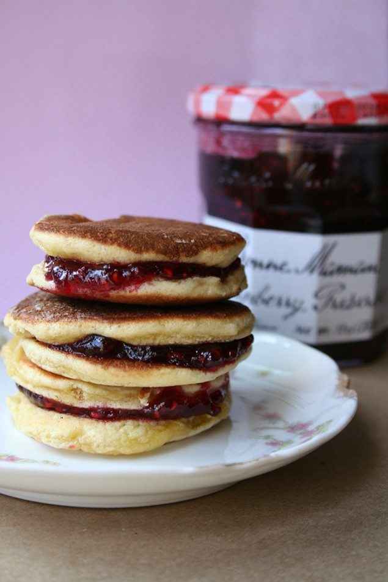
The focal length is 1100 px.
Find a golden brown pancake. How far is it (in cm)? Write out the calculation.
Location: (131, 339)
Edges: (7, 325), (248, 347)
Span in the image = √((248 - 7)² + (347 - 325)²) = 242 px
Actual span ≈ 7.3 cm
Depth = focal length · actual span / span in the image = 1100 · 7.3 / 242 = 33.2 cm
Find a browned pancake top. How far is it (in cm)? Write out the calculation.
Location: (112, 311)
Edges: (11, 309), (248, 313)
Span in the image = √((248 - 11)² + (313 - 309)²) = 237 px
Actual span ≈ 7.3 cm
Depth = focal length · actual span / span in the image = 1100 · 7.3 / 237 = 33.9 cm
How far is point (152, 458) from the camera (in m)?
0.339
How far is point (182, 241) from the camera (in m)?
0.335
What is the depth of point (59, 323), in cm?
33.0
